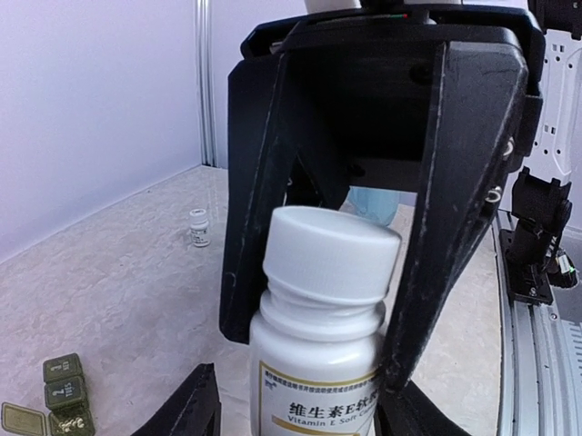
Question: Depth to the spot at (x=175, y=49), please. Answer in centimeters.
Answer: 68.3

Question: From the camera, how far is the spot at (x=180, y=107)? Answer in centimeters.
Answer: 75.5

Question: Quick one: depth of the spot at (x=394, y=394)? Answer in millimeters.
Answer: 60

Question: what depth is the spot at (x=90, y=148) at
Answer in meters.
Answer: 0.555

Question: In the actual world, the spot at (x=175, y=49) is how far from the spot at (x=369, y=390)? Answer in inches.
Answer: 32.6

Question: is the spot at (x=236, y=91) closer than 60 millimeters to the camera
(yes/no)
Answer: No.

